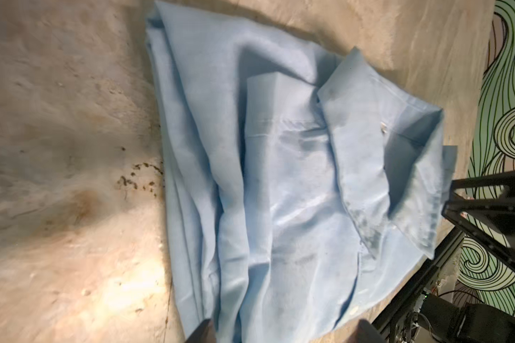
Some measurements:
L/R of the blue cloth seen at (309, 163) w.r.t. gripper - Right
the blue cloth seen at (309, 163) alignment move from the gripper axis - Right by 17 mm and up by 38 mm
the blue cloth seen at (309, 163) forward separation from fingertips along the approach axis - 76 mm
